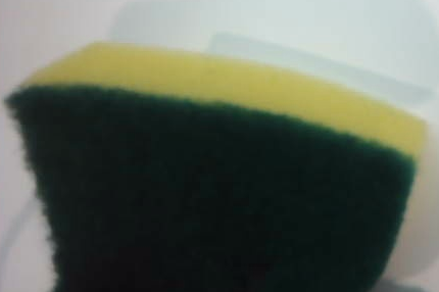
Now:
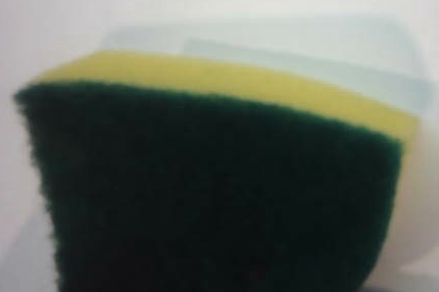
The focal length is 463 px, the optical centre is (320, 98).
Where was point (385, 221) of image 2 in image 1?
moved
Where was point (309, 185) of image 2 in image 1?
moved
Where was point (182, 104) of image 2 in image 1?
moved
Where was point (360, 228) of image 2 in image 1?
moved
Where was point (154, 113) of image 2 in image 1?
moved
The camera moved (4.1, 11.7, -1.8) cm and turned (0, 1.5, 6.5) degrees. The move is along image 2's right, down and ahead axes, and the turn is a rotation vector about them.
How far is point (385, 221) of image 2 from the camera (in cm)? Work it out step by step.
Match in image 1: it moved, so can't triangulate
Depth ≈ 9.0 cm
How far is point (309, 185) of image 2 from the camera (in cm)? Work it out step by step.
Match in image 1: it moved, so can't triangulate
Depth ≈ 8.8 cm
